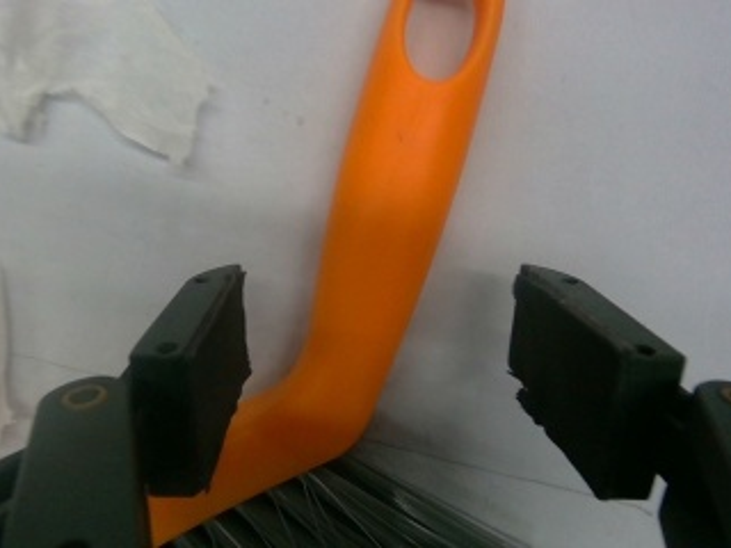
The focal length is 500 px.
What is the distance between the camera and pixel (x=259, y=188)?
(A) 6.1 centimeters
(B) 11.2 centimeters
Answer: B
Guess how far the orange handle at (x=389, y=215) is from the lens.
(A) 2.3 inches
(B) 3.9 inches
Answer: B
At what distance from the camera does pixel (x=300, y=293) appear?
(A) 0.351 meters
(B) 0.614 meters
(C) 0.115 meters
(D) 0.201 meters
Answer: C
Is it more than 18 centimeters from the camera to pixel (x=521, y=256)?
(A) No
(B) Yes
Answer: A
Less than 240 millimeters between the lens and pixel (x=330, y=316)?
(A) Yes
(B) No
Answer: A
